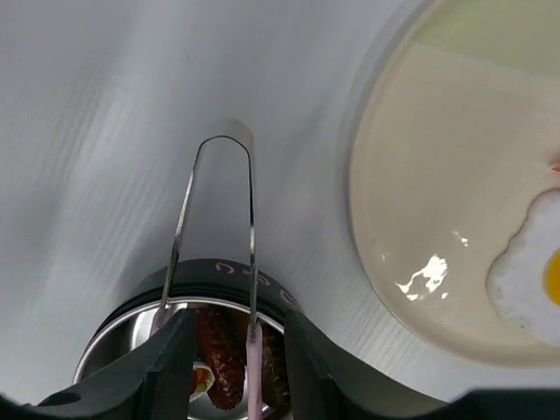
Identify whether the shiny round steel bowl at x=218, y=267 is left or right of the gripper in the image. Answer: left
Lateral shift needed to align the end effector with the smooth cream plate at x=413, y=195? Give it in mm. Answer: 88 millimetres to the right
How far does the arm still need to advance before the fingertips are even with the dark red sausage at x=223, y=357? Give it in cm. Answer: 2.3 centimetres
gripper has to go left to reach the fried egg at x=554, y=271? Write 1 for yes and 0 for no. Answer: 0
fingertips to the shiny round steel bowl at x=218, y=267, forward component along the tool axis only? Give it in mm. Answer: 52 millimetres
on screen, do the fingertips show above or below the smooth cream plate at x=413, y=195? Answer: below
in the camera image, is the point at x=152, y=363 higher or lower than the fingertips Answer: lower
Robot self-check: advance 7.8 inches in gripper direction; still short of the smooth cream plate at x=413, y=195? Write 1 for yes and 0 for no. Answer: 0
